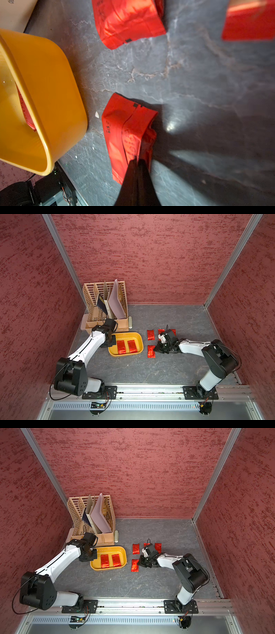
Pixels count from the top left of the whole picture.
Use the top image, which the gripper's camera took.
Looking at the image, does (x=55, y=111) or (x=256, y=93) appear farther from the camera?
(x=55, y=111)

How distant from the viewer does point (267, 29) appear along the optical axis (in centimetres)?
4.1

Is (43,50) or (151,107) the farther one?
(43,50)

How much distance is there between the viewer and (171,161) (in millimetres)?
89

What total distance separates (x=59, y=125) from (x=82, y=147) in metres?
0.108

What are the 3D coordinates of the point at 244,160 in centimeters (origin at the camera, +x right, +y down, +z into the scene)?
(5.5, 2.8, 6.1)

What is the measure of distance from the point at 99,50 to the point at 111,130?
0.246 feet

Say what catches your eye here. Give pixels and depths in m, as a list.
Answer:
- crumpled bag (125, 128): 0.087 m

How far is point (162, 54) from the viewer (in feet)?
0.247

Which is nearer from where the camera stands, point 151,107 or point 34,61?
point 151,107

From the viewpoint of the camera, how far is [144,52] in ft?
0.273

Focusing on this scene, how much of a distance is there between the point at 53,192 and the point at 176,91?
0.450 metres

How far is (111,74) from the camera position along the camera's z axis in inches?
4.41

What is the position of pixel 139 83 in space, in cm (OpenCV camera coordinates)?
(0.2, -1.4, 9.3)

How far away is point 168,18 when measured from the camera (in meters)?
0.068

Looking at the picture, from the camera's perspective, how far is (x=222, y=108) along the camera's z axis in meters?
0.061

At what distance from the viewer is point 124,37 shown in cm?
8.1

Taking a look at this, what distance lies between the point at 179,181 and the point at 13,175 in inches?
29.06
